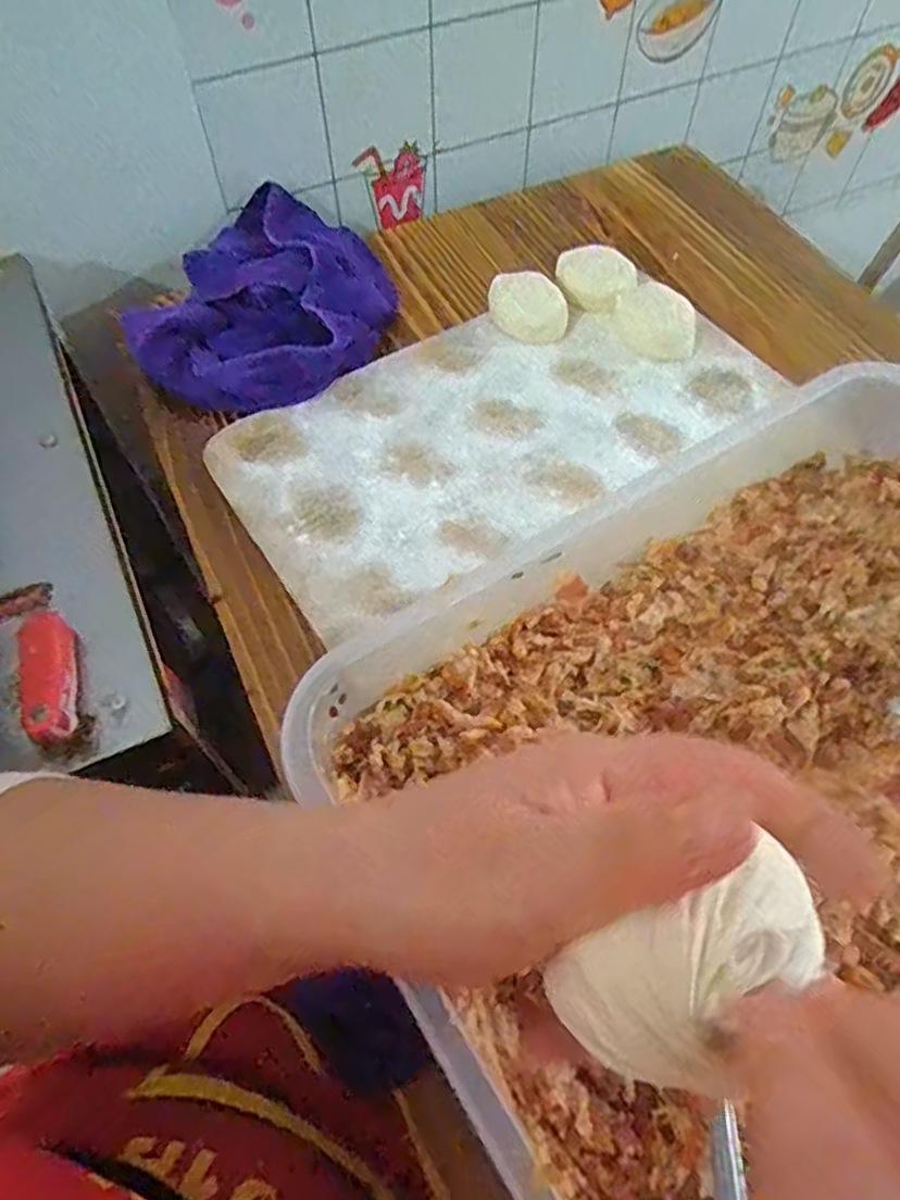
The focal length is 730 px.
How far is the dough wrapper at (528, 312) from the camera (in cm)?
57.4
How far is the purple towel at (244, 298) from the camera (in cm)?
56.4
